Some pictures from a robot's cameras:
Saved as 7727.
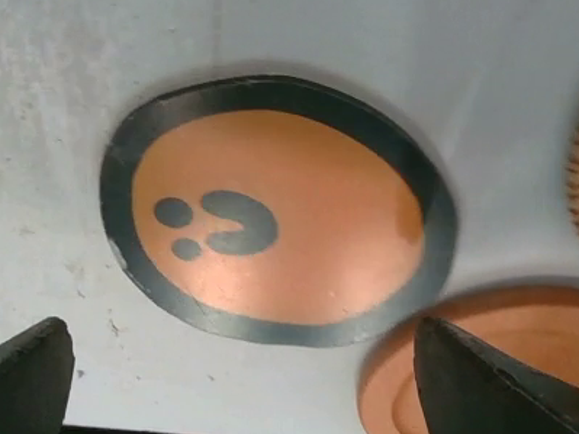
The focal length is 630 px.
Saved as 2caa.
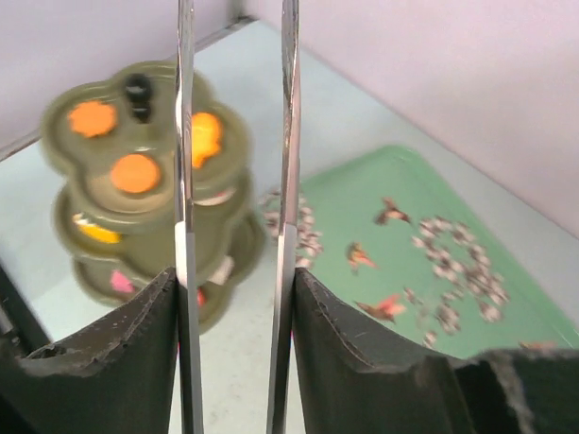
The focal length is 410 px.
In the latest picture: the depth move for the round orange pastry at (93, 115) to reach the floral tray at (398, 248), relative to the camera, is farther
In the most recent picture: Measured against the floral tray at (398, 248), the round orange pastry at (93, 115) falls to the left in the image.
